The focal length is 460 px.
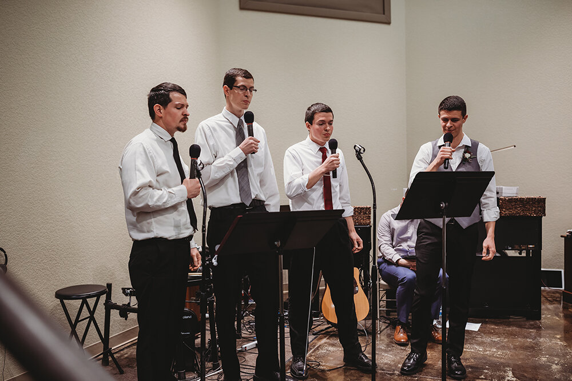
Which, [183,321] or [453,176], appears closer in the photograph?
[453,176]

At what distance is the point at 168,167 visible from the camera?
2.44 meters

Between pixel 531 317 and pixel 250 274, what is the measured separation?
3.19 m

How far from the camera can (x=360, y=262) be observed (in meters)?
4.48

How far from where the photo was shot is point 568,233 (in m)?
4.99

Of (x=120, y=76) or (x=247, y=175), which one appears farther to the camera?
(x=120, y=76)

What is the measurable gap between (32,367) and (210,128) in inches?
101

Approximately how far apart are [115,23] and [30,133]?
1.33 m

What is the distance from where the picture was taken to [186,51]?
15.9 ft

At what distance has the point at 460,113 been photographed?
10.2ft

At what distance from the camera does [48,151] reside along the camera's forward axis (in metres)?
3.32

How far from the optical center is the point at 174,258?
2379 mm

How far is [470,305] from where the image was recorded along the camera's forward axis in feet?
15.1

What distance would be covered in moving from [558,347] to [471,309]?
955mm

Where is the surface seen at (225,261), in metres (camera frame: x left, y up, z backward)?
(0.36, -0.43, -2.74)

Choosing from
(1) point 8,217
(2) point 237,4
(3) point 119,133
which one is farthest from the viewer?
(2) point 237,4

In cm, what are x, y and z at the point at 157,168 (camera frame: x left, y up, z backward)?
(67, 12, -239)

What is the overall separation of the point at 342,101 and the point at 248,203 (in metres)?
3.53

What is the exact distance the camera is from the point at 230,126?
113 inches

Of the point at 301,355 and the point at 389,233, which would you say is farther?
the point at 389,233

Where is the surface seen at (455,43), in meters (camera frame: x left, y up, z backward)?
(-2.28, 1.98, -6.18)

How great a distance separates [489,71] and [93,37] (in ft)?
15.9

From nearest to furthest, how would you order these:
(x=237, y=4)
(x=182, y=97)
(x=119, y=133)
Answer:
(x=182, y=97) → (x=119, y=133) → (x=237, y=4)
